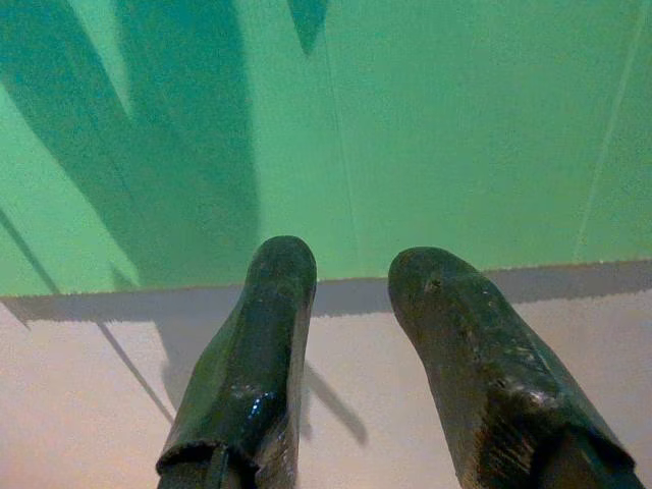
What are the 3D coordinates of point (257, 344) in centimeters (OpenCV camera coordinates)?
(-1.0, 1.6, 6.2)

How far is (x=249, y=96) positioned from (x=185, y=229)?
0.302ft

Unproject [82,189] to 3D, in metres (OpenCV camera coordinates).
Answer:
(-0.137, -0.027, 0.231)

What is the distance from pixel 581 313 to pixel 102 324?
0.348 metres

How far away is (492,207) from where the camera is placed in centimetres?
21.2

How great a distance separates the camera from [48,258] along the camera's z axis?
0.882ft

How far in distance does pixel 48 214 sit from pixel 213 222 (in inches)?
4.01

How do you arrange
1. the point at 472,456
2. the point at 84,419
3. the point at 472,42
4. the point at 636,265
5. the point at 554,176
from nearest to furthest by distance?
1. the point at 472,456
2. the point at 472,42
3. the point at 554,176
4. the point at 636,265
5. the point at 84,419

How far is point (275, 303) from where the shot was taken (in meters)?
0.070

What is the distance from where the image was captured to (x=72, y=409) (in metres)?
0.417

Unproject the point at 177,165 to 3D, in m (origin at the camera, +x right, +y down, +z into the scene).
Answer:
(-0.077, -0.038, 0.215)

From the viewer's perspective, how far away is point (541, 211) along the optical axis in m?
0.210

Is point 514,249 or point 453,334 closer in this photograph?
point 453,334

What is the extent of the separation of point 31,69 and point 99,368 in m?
0.268

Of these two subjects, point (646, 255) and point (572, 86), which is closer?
point (572, 86)

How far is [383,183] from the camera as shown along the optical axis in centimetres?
20.9

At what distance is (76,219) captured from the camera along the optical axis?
24.5cm

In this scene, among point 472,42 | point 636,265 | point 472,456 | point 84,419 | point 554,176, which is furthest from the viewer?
point 84,419

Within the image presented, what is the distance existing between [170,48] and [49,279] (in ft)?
0.639

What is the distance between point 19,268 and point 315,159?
0.223 m

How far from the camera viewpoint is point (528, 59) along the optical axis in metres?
0.168

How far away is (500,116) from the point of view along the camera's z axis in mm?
183
